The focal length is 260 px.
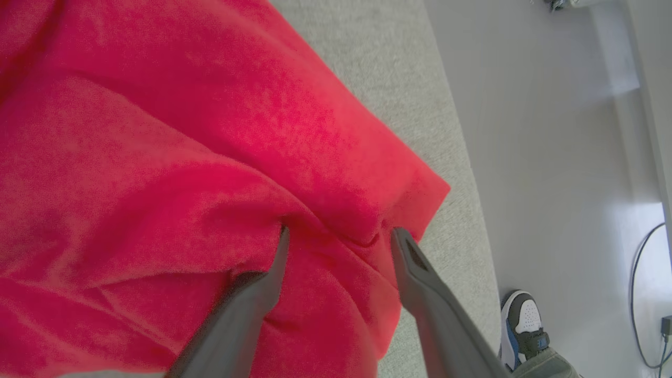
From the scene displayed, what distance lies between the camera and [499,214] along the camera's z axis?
596mm

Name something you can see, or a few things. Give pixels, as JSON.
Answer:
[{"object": "garment", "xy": [173, 157]}]

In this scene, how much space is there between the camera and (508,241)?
2.017 feet
